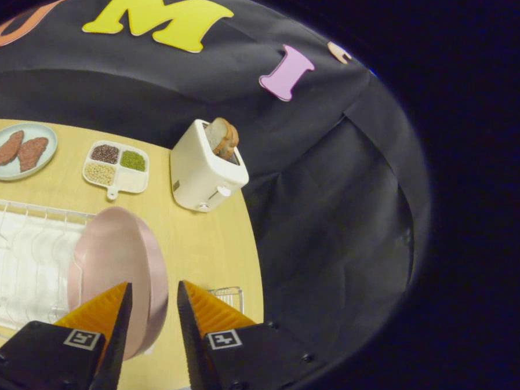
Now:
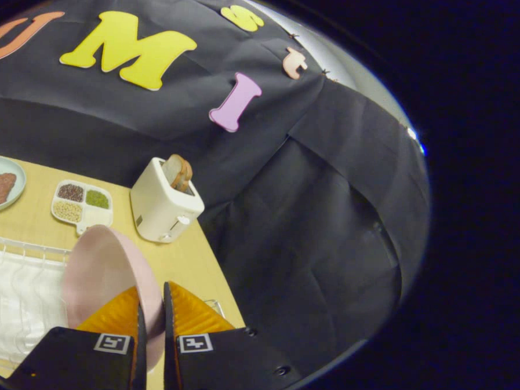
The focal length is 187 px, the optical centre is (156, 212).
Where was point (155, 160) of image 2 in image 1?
[197, 122]
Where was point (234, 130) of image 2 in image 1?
[287, 100]
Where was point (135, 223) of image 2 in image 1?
[172, 188]
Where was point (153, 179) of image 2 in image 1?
[195, 143]
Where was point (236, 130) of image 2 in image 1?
[290, 100]
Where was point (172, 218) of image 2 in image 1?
[211, 188]
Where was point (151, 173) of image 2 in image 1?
[193, 137]
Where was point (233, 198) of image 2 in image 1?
[283, 171]
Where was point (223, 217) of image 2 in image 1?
[269, 188]
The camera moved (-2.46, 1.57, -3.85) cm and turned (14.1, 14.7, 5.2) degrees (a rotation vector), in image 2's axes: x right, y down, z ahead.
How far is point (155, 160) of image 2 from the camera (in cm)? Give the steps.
Match in image 1: (197, 122)
Lens distortion: too large to triangulate
Estimated depth: about 53.5 cm
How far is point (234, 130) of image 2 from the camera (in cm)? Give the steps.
Match in image 1: (287, 100)
Lens distortion: too large to triangulate
Estimated depth: about 65.1 cm
